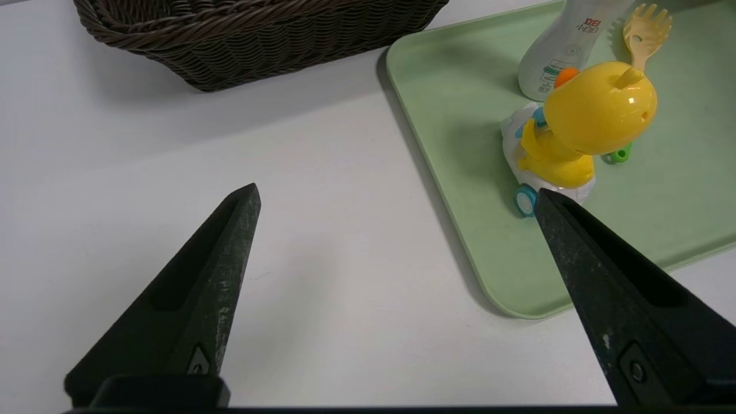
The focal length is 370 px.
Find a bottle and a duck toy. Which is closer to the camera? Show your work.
Bottle: at (560, 52), depth ≈ 28.0 cm
Duck toy: at (592, 115), depth ≈ 20.4 cm
Compare the depths: 20.4 < 28.0
Closer: duck toy
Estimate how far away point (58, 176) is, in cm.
30.1
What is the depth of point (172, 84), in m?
0.337
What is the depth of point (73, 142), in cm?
31.3
